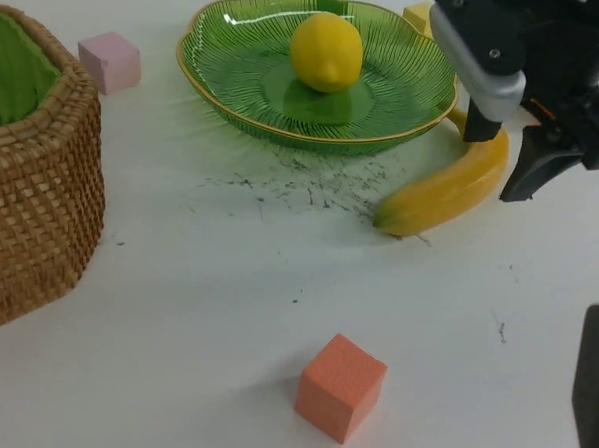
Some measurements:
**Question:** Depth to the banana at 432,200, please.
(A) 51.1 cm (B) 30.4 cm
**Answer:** (A) 51.1 cm

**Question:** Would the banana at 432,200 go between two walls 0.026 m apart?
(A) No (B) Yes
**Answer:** (A) No

